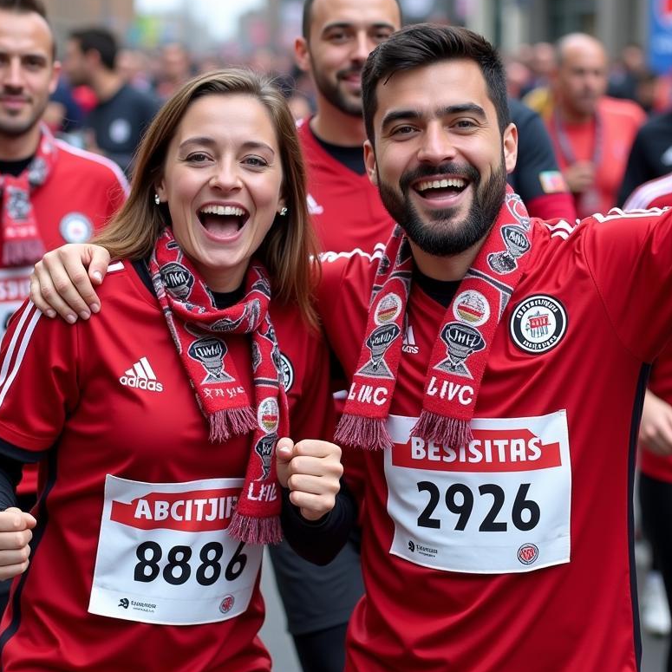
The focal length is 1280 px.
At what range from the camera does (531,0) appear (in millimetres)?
30899

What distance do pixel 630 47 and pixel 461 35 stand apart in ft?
57.8

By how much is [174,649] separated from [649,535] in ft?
6.04

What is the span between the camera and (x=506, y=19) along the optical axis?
34304mm

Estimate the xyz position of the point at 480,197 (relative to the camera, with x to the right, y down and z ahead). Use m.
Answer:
(0.29, -0.27, 2.53)

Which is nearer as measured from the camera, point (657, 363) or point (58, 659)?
point (58, 659)

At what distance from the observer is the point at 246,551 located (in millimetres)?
2697

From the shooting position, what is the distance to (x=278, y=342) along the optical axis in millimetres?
2792

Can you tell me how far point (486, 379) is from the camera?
2.47m

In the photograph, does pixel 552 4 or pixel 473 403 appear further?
pixel 552 4

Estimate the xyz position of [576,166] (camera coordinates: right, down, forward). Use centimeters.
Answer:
(129, -91, 688)

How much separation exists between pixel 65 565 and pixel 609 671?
1099 millimetres

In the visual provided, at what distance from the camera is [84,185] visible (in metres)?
4.19

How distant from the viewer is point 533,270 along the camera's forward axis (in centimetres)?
254

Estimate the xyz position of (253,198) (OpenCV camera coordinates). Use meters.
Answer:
(-0.18, -0.29, 2.75)

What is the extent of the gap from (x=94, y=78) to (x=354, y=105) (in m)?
6.51

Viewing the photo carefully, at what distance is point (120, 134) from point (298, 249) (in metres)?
7.06

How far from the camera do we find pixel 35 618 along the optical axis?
8.58 ft

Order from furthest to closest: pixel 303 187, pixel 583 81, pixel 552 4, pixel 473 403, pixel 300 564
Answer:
pixel 552 4, pixel 583 81, pixel 300 564, pixel 303 187, pixel 473 403

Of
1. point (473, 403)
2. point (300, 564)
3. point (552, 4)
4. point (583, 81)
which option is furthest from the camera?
point (552, 4)

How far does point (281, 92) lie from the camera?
298cm

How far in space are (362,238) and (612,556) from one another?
142cm

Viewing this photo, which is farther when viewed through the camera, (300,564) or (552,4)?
(552,4)
